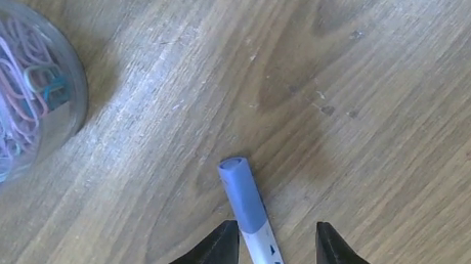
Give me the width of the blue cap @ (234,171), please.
1.2 centimeters
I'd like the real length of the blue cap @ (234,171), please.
3.2 centimeters
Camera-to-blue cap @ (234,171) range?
15.8 centimeters
